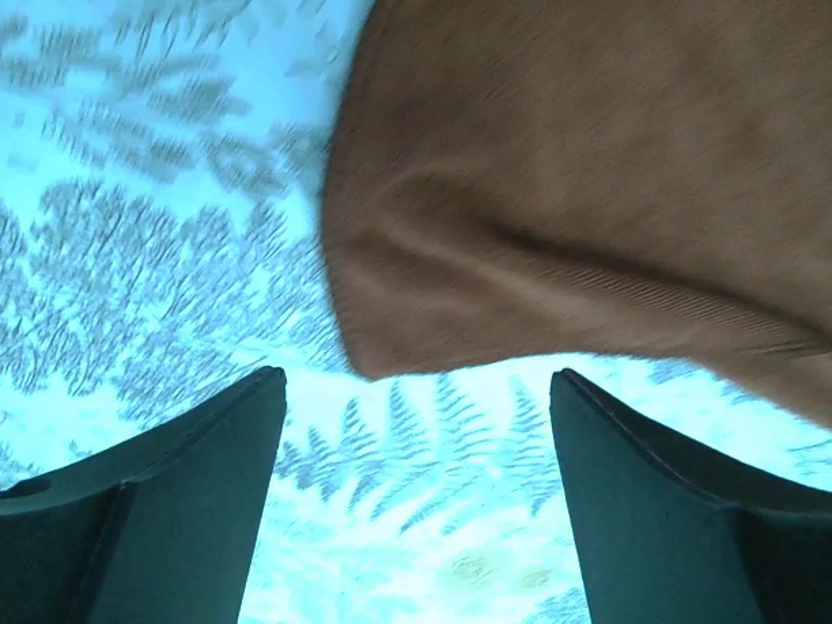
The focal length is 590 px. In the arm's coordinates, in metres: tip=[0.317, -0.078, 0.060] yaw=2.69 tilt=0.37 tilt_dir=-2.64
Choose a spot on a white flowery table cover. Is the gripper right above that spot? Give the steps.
White flowery table cover: at (90, 108)
Going straight down, the gripper lands at: (382, 271)
Offset right in the image ≈ -0.075 m
Offset up in the image ≈ 0.058 m
Image right, in the arm's axes = (cos(yaw), sin(yaw)) = (cos(2.69), sin(2.69)) = (-0.900, 0.436)
Image up, in the arm's axes = (-sin(yaw), cos(yaw)) = (-0.436, -0.900)
Move = offset right × image right + offset up × image up = -0.075 × (-0.900, 0.436) + 0.058 × (-0.436, -0.900) = (0.042, -0.085) m
New position = tip + move = (0.317, -0.078) + (0.042, -0.085) = (0.359, -0.163) m
Length of the move = √(0.042² + (-0.085)²) = 0.095 m
Lined up (within 0.02 m)? 0.095 ≥ 0.02, so no
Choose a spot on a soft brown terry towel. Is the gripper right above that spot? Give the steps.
Soft brown terry towel: at (662, 162)
Going straight down, the gripper lands at: (382, 271)
Offset right in the image ≈ 0.096 m
Offset up in the image ≈ 0.031 m
Image right, in the arm's axes = (cos(yaw), sin(yaw)) = (cos(2.69), sin(2.69)) = (-0.900, 0.436)
Image up, in the arm's axes = (-sin(yaw), cos(yaw)) = (-0.436, -0.900)
Move = offset right × image right + offset up × image up = 0.096 × (-0.900, 0.436) + 0.031 × (-0.436, -0.900) = (-0.100, 0.014) m
New position = tip + move = (0.317, -0.078) + (-0.100, 0.014) = (0.217, -0.064) m
Length of the move = √((-0.100)² + 0.014²) = 0.101 m
Lined up (within 0.02 m)? 0.101 ≥ 0.02, so no
